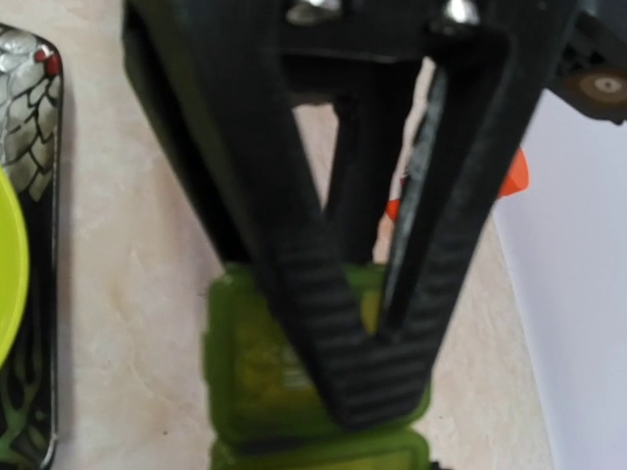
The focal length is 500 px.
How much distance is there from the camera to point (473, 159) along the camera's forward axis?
0.073 meters

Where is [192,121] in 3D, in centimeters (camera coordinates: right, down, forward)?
(-1.5, -1.4, 6.2)

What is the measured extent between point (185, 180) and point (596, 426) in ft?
2.005

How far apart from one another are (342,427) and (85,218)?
0.190 m

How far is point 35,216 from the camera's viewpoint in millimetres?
188

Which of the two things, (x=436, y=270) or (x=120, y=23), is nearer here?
(x=436, y=270)

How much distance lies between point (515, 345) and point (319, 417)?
0.498 metres

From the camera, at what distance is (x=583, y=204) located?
0.521 meters

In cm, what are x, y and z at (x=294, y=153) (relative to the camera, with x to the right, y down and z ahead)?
(-0.2, -1.0, 6.0)

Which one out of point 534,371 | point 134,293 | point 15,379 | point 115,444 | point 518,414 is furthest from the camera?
point 534,371

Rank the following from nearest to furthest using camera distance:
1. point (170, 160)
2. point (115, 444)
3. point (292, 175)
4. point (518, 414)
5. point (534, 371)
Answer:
point (292, 175), point (170, 160), point (115, 444), point (518, 414), point (534, 371)

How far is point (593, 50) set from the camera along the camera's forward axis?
10.8cm

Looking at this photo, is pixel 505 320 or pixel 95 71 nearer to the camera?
pixel 95 71

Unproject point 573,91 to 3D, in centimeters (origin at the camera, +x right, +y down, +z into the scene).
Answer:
(7.6, -4.1, 13.0)

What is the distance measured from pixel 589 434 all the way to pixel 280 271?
623 millimetres

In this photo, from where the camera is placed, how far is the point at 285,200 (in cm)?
6.2

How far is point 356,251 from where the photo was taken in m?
0.113

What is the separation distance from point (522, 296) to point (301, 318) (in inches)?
22.72

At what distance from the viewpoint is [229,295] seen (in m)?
0.076

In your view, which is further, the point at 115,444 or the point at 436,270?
the point at 115,444

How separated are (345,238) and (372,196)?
1.2 cm

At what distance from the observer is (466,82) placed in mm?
76

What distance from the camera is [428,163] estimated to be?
80mm
